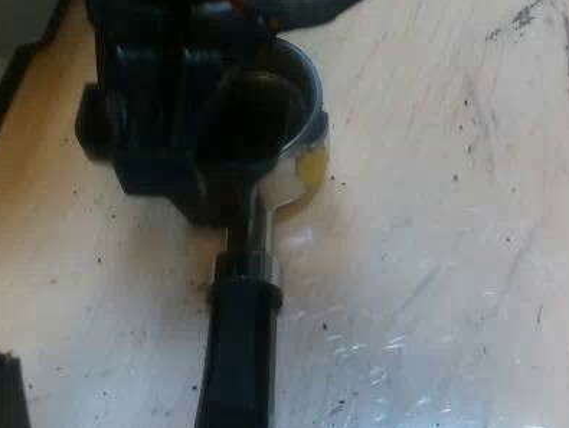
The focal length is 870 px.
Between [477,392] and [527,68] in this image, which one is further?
[527,68]

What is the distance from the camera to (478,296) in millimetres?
304

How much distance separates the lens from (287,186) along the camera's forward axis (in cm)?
31.1

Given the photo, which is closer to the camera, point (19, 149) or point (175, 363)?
point (175, 363)

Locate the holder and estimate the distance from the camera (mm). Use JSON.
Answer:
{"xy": [264, 232], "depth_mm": 310}

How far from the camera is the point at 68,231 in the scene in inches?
13.00

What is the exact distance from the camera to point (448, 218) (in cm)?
31.7

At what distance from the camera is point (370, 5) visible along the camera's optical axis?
36.1 centimetres

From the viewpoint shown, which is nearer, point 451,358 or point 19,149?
point 451,358

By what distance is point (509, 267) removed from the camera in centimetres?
30.7

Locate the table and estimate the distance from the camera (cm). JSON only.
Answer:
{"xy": [497, 196], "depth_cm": 31.9}

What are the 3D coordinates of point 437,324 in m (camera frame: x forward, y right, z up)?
(0.301, 0.052, -0.038)

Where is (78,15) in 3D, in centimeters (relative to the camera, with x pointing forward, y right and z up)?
(37.4, -8.8, 8.5)

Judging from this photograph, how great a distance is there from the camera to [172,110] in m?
0.237

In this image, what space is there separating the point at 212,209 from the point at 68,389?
0.262ft

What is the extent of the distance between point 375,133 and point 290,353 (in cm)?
9.2

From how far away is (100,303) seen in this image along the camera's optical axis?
0.317 meters

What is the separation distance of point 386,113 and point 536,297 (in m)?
0.090

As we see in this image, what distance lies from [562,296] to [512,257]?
21 millimetres
